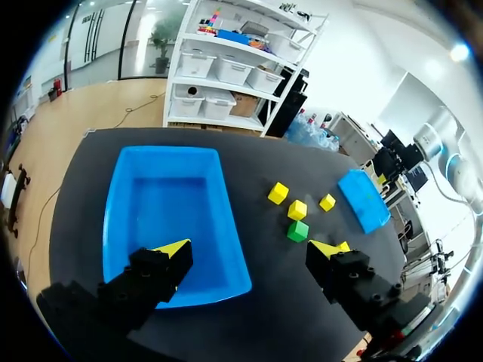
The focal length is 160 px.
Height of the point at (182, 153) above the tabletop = 65 mm
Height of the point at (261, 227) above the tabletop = 0 mm
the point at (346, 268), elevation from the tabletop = 201 mm
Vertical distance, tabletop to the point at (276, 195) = 20 mm
